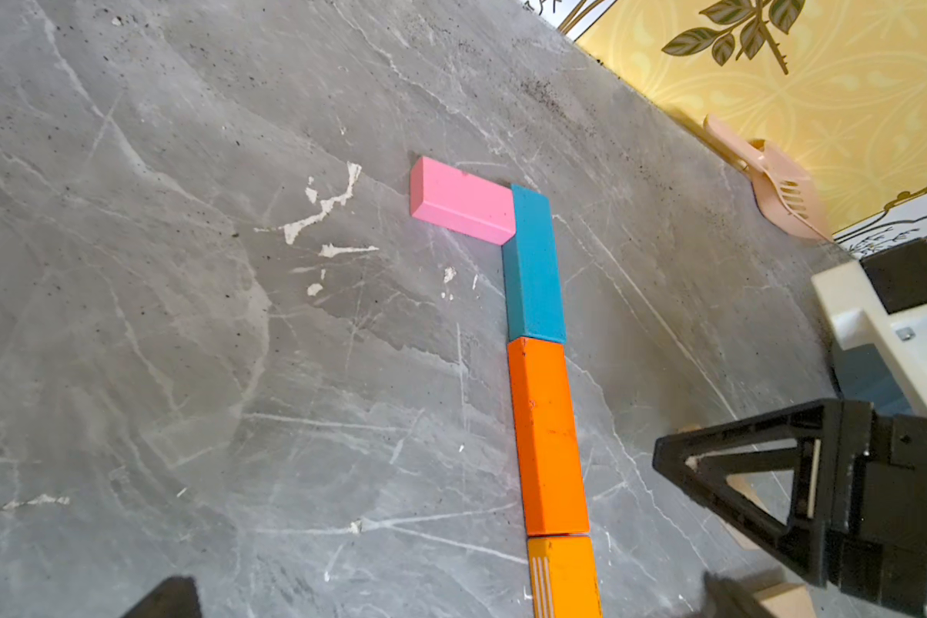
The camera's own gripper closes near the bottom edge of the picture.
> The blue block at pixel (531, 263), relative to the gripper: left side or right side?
Right
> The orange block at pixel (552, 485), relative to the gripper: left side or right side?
Right
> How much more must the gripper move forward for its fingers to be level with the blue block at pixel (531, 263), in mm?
208 millimeters
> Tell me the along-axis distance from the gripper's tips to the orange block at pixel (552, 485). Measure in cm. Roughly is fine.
12 centimeters
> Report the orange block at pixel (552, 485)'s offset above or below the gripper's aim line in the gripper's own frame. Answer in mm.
Down by 89 millimeters
